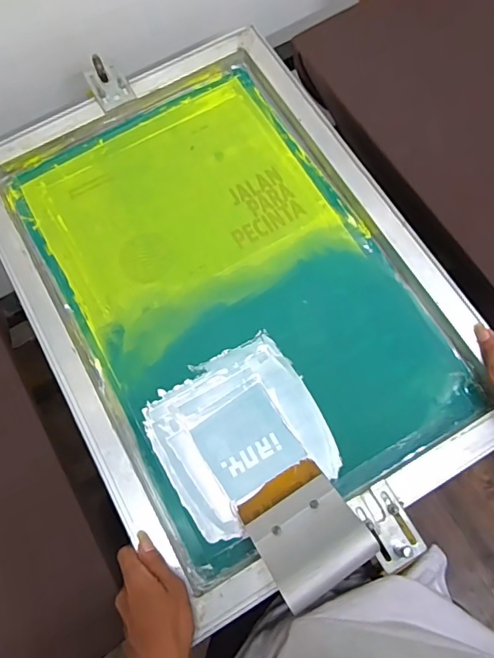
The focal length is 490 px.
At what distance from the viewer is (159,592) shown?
46.8cm

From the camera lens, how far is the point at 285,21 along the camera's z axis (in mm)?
1029

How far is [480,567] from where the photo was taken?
4.302ft

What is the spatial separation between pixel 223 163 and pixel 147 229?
0.142 m

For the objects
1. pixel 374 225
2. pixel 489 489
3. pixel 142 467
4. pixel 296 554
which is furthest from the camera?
pixel 489 489

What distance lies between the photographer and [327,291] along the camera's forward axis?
2.047 ft

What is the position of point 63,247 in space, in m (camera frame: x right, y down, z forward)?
(-0.245, -0.109, 0.659)

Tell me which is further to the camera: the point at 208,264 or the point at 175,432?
the point at 208,264

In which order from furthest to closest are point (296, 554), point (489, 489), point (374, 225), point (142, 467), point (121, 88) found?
point (489, 489)
point (121, 88)
point (374, 225)
point (142, 467)
point (296, 554)

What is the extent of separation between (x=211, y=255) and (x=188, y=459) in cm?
26.1

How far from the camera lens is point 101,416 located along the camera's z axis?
1.822ft

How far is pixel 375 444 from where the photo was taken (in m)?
0.572

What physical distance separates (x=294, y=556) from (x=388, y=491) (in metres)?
0.128

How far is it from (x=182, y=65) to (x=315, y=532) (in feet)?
2.127

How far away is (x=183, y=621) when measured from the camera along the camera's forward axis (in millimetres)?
455

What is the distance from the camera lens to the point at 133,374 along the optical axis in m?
0.601

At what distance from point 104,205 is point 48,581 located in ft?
1.579

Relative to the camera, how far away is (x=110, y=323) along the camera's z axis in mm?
623

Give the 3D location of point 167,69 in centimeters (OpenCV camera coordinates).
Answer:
(-11.6, -37.7, 71.7)

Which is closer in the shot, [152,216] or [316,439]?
[316,439]

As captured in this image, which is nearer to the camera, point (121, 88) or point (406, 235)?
point (406, 235)

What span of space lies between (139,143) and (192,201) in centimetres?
12.7

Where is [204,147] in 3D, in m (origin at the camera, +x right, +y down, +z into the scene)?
(-0.060, -0.258, 0.699)
